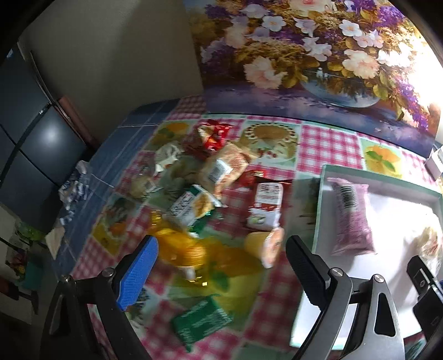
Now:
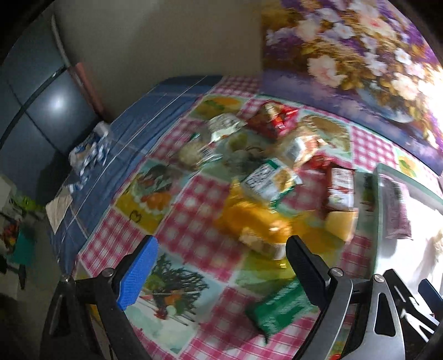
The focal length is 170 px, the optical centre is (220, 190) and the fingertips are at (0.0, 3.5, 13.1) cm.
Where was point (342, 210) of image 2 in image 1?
[264, 231]
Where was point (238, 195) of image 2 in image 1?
[158, 224]
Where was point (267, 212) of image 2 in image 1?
[185, 237]
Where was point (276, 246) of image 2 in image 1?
[182, 269]
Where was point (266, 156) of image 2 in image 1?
[194, 182]
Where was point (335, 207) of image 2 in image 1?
[256, 227]
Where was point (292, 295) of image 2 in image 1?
[202, 312]
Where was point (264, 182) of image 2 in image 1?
[185, 209]
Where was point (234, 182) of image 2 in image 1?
[157, 213]
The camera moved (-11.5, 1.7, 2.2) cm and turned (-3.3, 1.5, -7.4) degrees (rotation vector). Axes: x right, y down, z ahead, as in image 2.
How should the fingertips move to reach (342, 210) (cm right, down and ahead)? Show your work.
Match in image 1: (264, 231)
Lens distortion: too large to triangulate
Depth by eye ≈ 17.6 cm
Right of the camera ≈ 15.6 cm
Down from the camera ≈ 2.7 cm
Offset = (right, down, depth) - fingertips = (15.6, 2.7, 17.6) - (0.0, 3.5, 13.1) = (15.6, -0.8, 4.5) cm
Is that point where the fingertips would close? no
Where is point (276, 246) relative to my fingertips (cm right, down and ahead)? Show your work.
Match in image 1: (182, 269)
Lens distortion: too large to triangulate
Depth by eye ≈ 15.6 cm
Right of the camera ≈ 5.5 cm
Down from the camera ≈ 5.6 cm
Offset = (right, down, depth) - fingertips = (5.5, 5.6, 15.6) - (0.0, 3.5, 13.1) = (5.5, 2.1, 2.5) cm
Is that point where the fingertips would close? no
